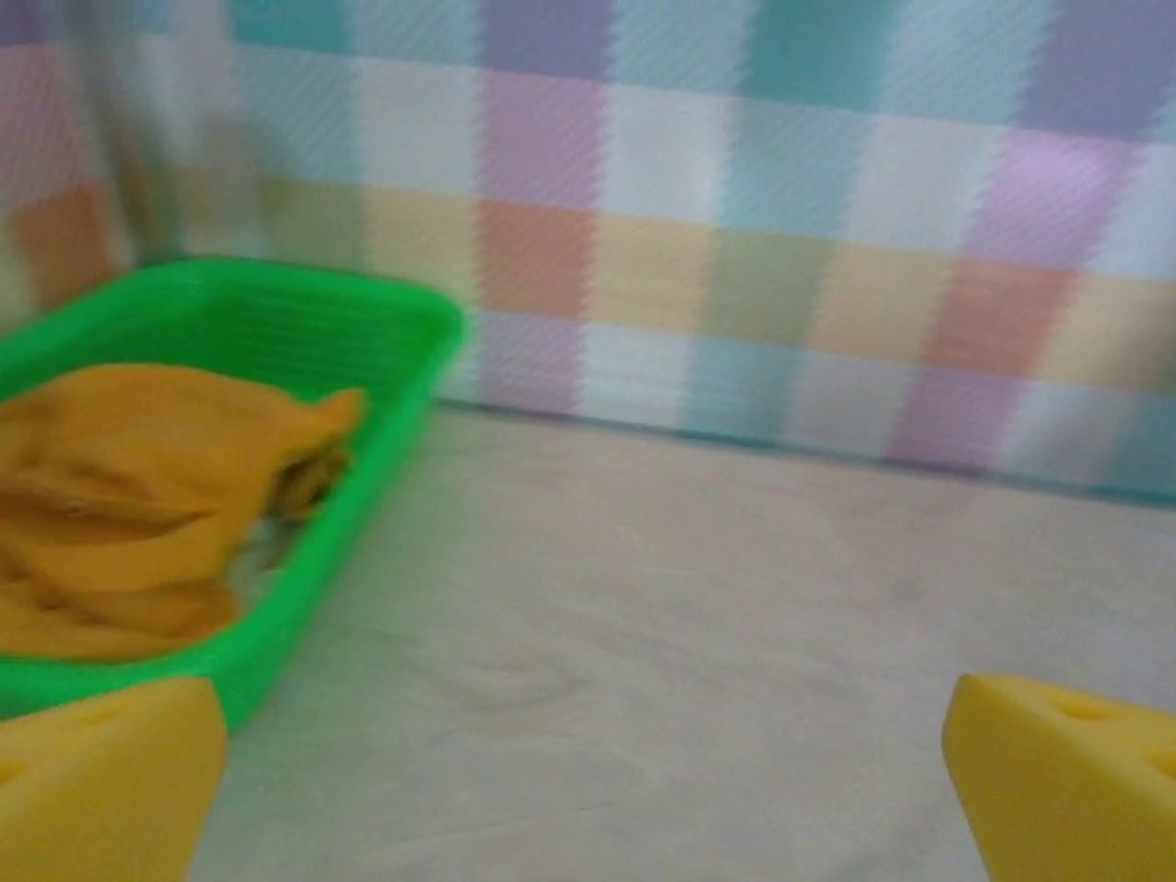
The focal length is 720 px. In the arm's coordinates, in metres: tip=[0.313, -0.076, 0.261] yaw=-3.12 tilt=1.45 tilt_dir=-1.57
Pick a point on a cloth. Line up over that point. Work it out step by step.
Cloth: pixel (140, 469)
Spot straight below the gripper: below the picture
Gap right in the picture ≈ -0.198 m
Gap up in the picture ≈ 0.228 m
Picture right, in the arm's axes = (cos(yaw), sin(yaw)) = (cos(-3.12), sin(-3.12)) = (-1.000, -0.022)
Picture up, in the arm's axes = (-sin(yaw), cos(yaw)) = (0.022, -1.000)
Move = gap right × picture right + gap up × picture up = -0.198 × (-1.000, -0.022) + 0.228 × (0.022, -1.000) = (0.203, -0.224) m
Goal = tip + move = (0.313, -0.076) + (0.203, -0.224) = (0.516, -0.300) m
Distance to move = √(0.203² + (-0.224)²) = 0.302 m
Lined up before moving (within 0.02 m)? 0.302 ≥ 0.02, so no
